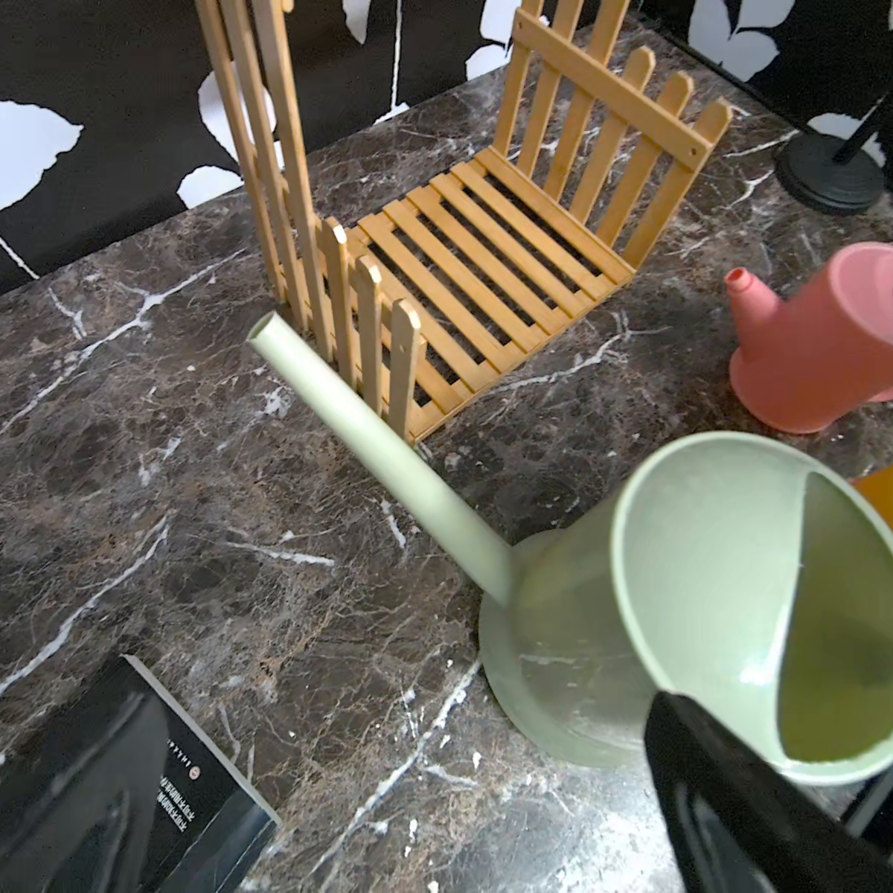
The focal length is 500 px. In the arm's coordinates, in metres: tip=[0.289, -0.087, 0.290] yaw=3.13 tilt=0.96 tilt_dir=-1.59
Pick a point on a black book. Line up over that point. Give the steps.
Black book: pixel (120, 807)
Where the gripper would land: (399, 716)
Gap right in the image ≈ -0.045 m
Gap up in the image ≈ -0.013 m
Image right, in the arm's axes = (cos(yaw), sin(yaw)) = (cos(3.13), sin(3.13)) = (-1.000, 0.012)
Image up, in the arm's axes = (-sin(yaw), cos(yaw)) = (-0.012, -1.000)
Move = gap right × image right + gap up × image up = -0.045 × (-1.000, 0.012) + (-0.013) × (-0.012, -1.000) = (0.045, 0.012) m
Target = tip + move = (0.289, -0.087) + (0.045, 0.012) = (0.334, -0.075) m
Length of the move = √(0.045² + 0.012²) = 0.047 m
Lined up already (within 0.02 m)? 0.047 ≥ 0.02, so no
